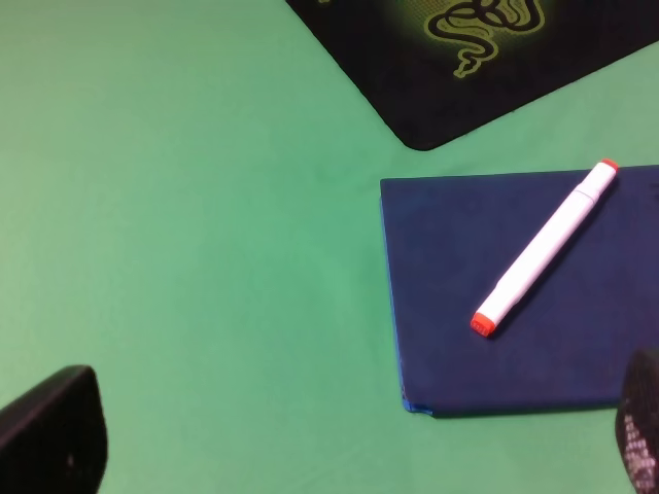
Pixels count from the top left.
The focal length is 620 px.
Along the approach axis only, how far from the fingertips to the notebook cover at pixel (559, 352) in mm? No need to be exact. 207 millimeters
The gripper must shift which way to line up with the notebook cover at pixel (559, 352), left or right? Right
